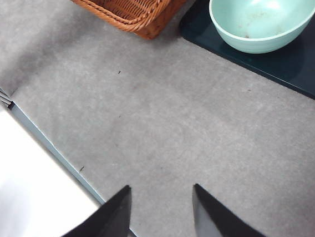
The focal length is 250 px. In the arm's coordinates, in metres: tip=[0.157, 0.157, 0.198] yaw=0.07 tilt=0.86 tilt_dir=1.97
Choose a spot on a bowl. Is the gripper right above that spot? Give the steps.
Bowl: pixel (263, 22)
Going straight down, the gripper lands at: (217, 224)
Gap right in the image ≈ 0.084 m
Gap up in the image ≈ 0.254 m
Image right, in the arm's axes = (cos(yaw), sin(yaw)) = (cos(0.07), sin(0.07)) = (0.998, 0.070)
Image up, in the arm's axes = (-sin(yaw), cos(yaw)) = (-0.070, 0.998)
Move = gap right × image right + gap up × image up = 0.084 × (0.998, 0.070) + 0.254 × (-0.070, 0.998) = (0.066, 0.259) m
Goal = tip + move = (0.157, 0.157) + (0.066, 0.259) = (0.223, 0.416) m
Distance to move = √(0.066² + 0.259²) = 0.267 m
Lined up (within 0.02 m)? 0.267 ≥ 0.02, so no
